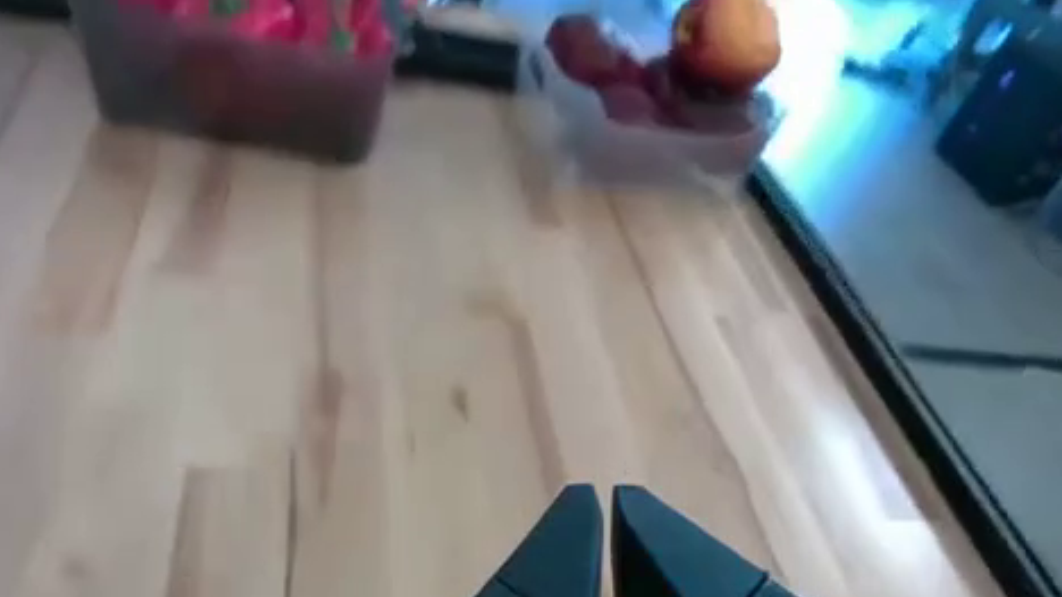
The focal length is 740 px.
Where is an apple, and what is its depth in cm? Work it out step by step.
Location: (727, 32)
Edges: (672, 45), (779, 45)
Size in pixels = 779 - 672 = 107 px
Real size ≈ 8.1 cm
Distance from the camera = focal length * real size / size in pixels = 740 * 8.1 / 107 = 56.0 cm
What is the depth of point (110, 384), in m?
0.344
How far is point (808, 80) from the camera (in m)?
3.553
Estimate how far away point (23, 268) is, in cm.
37.9
